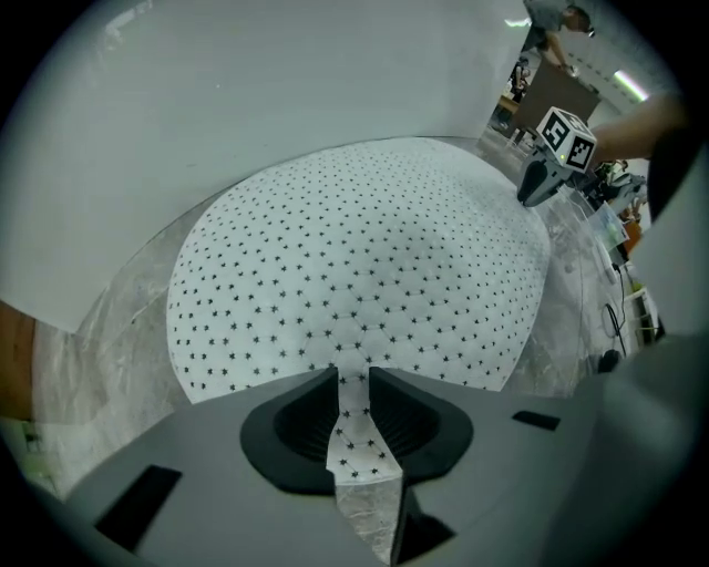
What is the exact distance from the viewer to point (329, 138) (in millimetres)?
240

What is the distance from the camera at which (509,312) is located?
0.540 feet

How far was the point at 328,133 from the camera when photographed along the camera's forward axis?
0.762 feet

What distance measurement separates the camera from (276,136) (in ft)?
0.644

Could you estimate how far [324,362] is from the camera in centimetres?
13.7

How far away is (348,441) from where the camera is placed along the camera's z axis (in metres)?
0.114

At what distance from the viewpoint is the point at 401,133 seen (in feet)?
0.957
